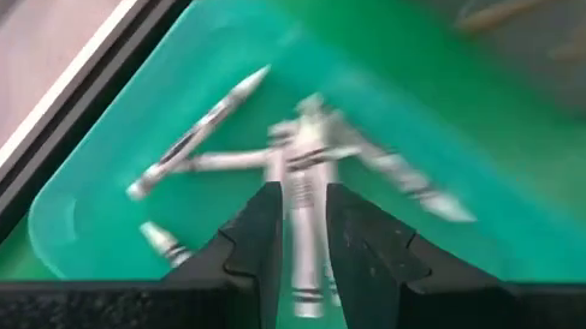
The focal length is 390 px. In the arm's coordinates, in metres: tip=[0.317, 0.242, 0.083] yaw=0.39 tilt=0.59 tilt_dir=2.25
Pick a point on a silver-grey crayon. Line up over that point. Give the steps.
Silver-grey crayon: at (302, 213)
Spot straight below the gripper: (324, 207)
Error right in the picture ≈ -0.010 m
Error up in the picture ≈ -0.003 m
Picture right, in the arm's axes = (cos(yaw), sin(yaw)) = (cos(0.39), sin(0.39)) = (0.925, 0.380)
Picture up, in the arm's axes = (-sin(yaw), cos(yaw)) = (-0.380, 0.925)
Move = error right × picture right + error up × picture up = -0.010 × (0.925, 0.380) + (-0.003) × (-0.380, 0.925) = (-0.008, -0.007) m
New position = tip + move = (0.317, 0.242) + (-0.008, -0.007) = (0.309, 0.235) m
Distance to move = √((-0.008)² + (-0.007)²) = 0.011 m
Lined up to begin with (within 0.02 m)? 0.011 < 0.02, so yes
